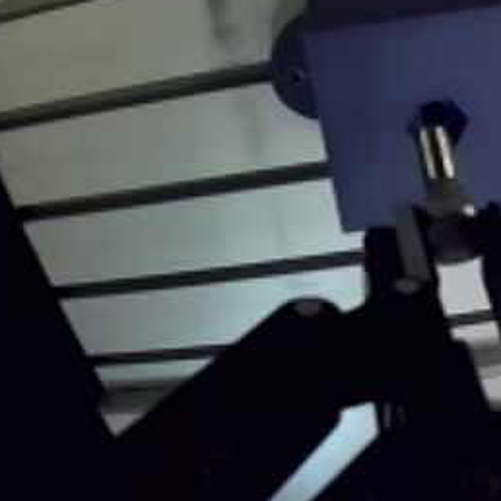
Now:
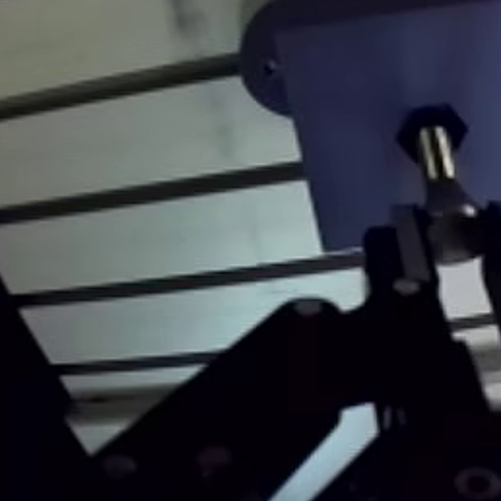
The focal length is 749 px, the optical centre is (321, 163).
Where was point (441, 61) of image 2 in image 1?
[444, 60]
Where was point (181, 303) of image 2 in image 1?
[211, 295]
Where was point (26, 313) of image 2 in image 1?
[66, 305]
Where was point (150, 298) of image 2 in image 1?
[183, 290]
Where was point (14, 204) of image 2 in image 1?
[59, 201]
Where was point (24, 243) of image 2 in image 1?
[68, 237]
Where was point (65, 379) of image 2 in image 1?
[99, 370]
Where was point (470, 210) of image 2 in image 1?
moved
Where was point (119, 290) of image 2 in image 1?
[154, 282]
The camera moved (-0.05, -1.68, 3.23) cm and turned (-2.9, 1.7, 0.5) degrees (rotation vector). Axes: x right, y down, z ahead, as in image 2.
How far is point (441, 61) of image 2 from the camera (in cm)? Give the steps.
Same point in image 1: (444, 60)
Lens distortion: small
Corrected for the turn = (444, 60) rotated by (2.9, -1.7, -0.5) degrees = (421, 21)
Disparity in y = 21 - 61 = -40 px
Pixels from centre = 21 - 163 = -142 px
Depth = (focal length * move down - pixels from centre * move ahead) / disparity = (749 * (-1.68) - (-142) * 3.23) / (-40) = (-1258.32 - (-458.66)) / (-40) = -799.66 / (-40) = 20.0 cm
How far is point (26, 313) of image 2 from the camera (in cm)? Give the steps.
Same point in image 1: (66, 305)
Lens distortion: too large to triangulate
Depth by eye ~ 34.0 cm
